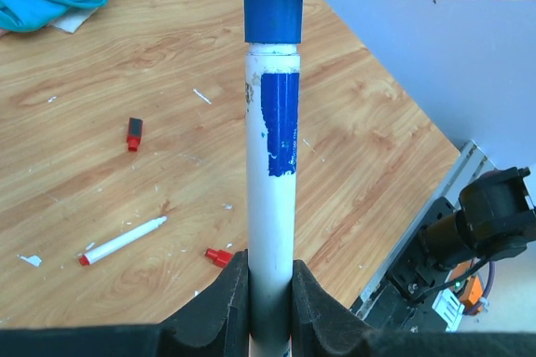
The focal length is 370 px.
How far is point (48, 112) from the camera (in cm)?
33.4
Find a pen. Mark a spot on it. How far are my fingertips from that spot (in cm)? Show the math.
Where the fingertips would meet: at (271, 264), depth ≈ 14.9 cm
Pen: at (272, 197), depth ≈ 10.4 cm
Ahead = object depth − fingertip depth = 10.4 − 14.9 = -4.5 cm
Right of the fingertips ≈ 0.1 cm
Down from the fingertips ≈ -2.5 cm
Total distance = √(ahead² + right² + down²) = √((-4.5)² + 0.1² + (-2.5)²) = 5.1 cm
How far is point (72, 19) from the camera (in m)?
0.38
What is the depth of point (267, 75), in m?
0.09
